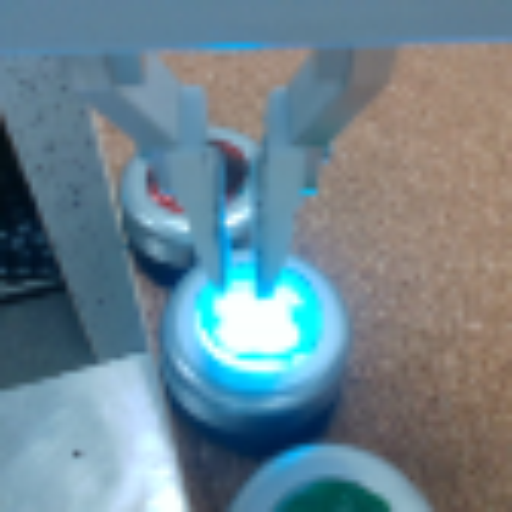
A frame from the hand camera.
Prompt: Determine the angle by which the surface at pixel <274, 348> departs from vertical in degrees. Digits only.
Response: 79

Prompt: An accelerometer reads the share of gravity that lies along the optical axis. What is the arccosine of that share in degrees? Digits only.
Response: 38

